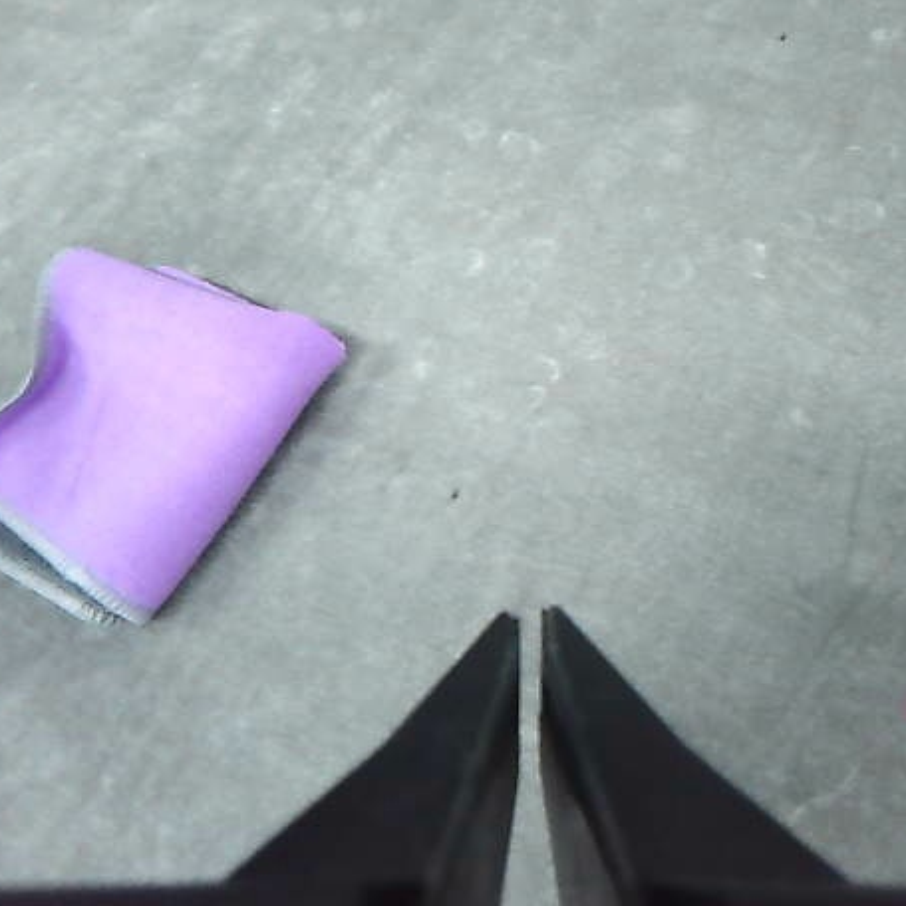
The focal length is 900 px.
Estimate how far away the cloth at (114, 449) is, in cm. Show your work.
True size ~ 13.3 cm
Edge pixels: (30, 588), (213, 286)
Size in pixels = sqrt((213 - 30)**2 + (588 - 286)**2) = 353 px
Distance from the camera = focal length * true size / size in pixels = 900 * 13.3 / 353 = 33.9 cm
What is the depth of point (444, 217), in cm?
37.8
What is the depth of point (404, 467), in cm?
32.4
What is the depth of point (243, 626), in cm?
30.9
